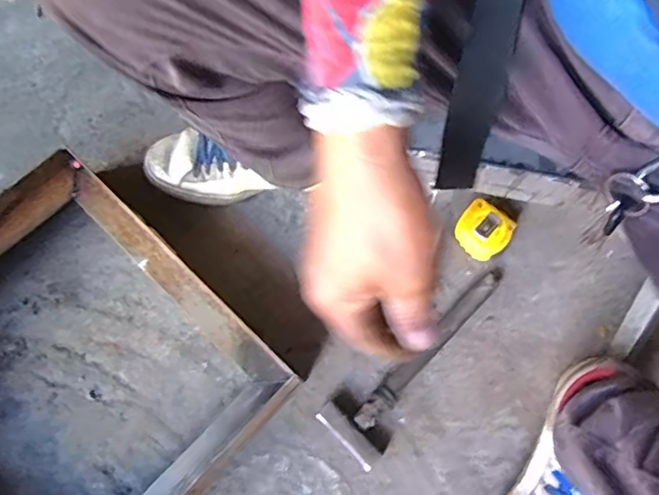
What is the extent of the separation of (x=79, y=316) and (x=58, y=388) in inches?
3.41

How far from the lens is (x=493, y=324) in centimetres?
66.5

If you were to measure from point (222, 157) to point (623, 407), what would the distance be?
498mm

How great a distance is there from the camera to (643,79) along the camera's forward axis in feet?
0.956

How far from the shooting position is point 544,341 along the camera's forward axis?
0.654m

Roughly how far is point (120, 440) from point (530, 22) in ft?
1.933

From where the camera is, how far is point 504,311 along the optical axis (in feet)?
2.202

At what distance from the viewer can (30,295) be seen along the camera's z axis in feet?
2.386

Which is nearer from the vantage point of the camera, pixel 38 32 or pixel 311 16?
pixel 311 16

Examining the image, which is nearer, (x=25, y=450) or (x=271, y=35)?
(x=271, y=35)

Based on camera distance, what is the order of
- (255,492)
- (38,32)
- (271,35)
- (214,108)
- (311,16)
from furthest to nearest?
(38,32)
(255,492)
(214,108)
(271,35)
(311,16)

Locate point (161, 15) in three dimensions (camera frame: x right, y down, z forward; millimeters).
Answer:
(-90, -125, 313)

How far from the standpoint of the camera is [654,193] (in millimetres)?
322

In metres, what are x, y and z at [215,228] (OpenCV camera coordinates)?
(-0.145, -0.025, 0.739)

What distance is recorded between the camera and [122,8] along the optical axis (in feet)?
0.995

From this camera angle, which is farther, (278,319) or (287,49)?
(278,319)

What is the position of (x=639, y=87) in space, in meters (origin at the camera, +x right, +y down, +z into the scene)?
(0.168, -0.087, 0.297)

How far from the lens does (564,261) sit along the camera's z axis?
68.9 cm

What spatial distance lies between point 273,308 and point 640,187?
44.6 cm

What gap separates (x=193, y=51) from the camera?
1.124ft

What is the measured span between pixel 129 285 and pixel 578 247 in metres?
0.560

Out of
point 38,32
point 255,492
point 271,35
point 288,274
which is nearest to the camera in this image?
point 271,35

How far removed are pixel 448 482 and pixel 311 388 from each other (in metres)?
0.182
